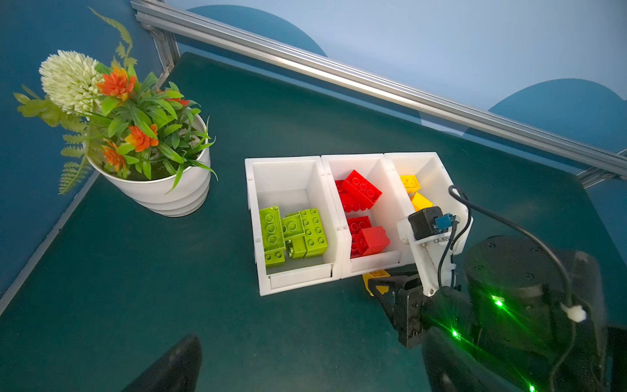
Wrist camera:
In this image, the red plastic brick at column 356, row 184 sits on the gripper's right.
In the photo, the yellow lego at column 421, row 199 is found to the right of the gripper.
Looking down the gripper's axis, the fingertips are behind the red plastic brick at column 356, row 184 by 29.9 centimetres.
The distance from the camera to the yellow lego at column 421, row 199 is 41.5 centimetres.
